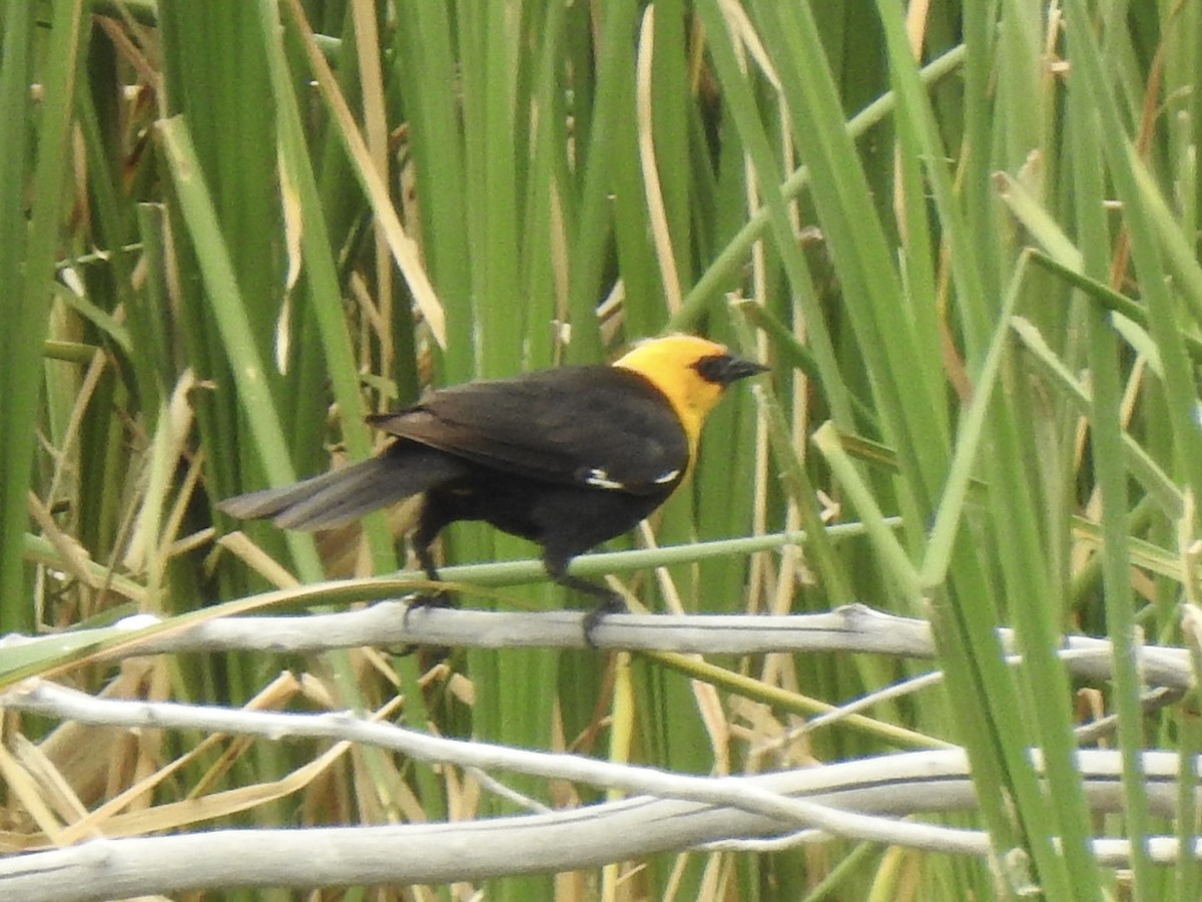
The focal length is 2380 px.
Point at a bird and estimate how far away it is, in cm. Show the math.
Location: (530, 455)
Opposite edges: (227, 512), (765, 368)
Size in pixels = sqrt((765 - 227)^2 + (512 - 368)^2) = 557 px
Actual size: about 23.5 cm
Distance = focal length * actual size / size in pixels = 2380 * 23.5 / 557 = 100.4 cm
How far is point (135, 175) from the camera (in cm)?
100.5
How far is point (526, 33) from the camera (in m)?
0.895
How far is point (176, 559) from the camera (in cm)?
99.6
